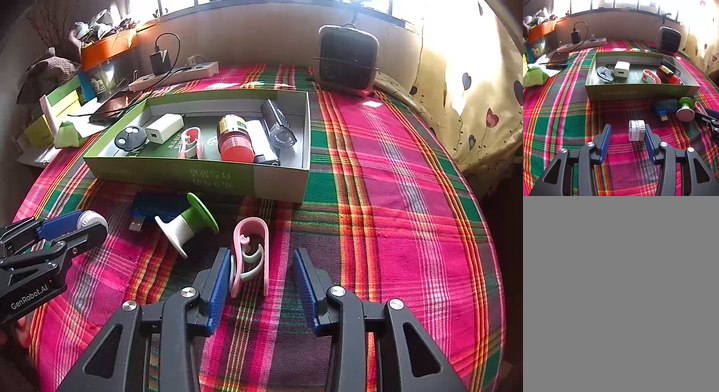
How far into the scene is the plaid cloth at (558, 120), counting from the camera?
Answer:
Maybe 128 millimeters.
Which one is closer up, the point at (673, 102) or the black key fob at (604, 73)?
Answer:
The point at (673, 102), by the look of it.
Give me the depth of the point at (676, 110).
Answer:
Roughly 138 millimeters.
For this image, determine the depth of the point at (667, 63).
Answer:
Approximately 225 millimeters.
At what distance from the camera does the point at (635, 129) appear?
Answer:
That's 102 millimeters.
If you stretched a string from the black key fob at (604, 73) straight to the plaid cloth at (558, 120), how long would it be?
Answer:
They're about 123 millimeters apart.
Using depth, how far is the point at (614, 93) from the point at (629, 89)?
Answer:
~25 millimeters
